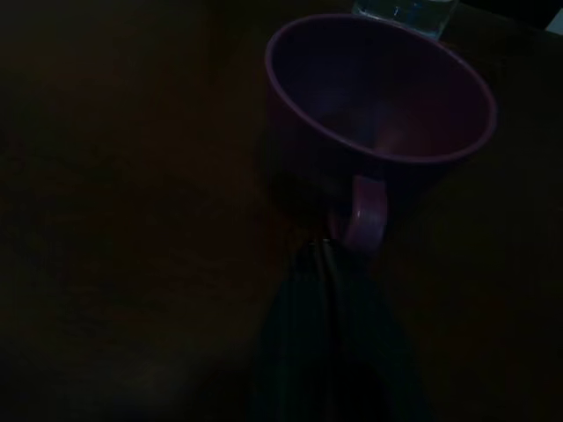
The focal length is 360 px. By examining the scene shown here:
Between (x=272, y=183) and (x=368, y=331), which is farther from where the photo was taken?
(x=272, y=183)

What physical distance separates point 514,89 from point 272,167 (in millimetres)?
242

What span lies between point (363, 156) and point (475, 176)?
13.0 centimetres

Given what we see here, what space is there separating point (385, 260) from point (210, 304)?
0.292 feet

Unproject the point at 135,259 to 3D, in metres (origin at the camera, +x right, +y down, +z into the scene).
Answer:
(-0.066, 0.024, 0.160)

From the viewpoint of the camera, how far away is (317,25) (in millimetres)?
178

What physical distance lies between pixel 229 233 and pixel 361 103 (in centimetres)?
10.5

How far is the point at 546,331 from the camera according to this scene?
0.169 m

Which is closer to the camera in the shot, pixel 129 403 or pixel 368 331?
pixel 368 331

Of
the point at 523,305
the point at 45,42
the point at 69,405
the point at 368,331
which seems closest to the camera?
the point at 368,331

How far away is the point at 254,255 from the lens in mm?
169

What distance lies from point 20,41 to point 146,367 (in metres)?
0.236

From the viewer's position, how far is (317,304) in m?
0.080

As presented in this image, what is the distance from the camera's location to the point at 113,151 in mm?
194

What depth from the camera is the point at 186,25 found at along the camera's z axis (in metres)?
0.285

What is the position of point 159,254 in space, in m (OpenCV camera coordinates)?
(-0.056, 0.022, 0.163)

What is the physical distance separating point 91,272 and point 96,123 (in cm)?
9.6

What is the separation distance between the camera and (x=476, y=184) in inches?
8.73

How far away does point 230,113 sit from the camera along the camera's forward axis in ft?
0.736

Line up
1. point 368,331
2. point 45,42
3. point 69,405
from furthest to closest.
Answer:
1. point 45,42
2. point 69,405
3. point 368,331

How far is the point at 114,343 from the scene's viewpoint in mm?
139

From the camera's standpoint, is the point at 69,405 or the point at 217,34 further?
the point at 217,34

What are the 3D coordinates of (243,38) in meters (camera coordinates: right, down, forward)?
(-0.031, -0.135, 0.284)
